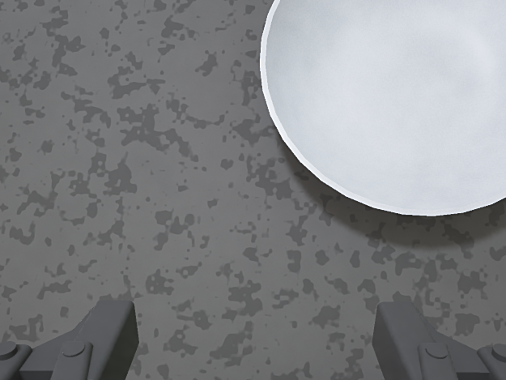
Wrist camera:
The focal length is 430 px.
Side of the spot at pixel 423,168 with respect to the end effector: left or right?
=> Right for the spot at pixel 423,168.
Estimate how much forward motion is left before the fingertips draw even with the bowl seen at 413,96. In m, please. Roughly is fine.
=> 0.17m along the approach axis.
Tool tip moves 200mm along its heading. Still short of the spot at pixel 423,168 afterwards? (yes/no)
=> No
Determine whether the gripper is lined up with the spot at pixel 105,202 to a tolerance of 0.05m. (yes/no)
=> No
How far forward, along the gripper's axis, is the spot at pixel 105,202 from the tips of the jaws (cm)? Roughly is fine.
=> 15cm in the pointing direction.
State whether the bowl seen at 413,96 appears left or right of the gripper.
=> Right.
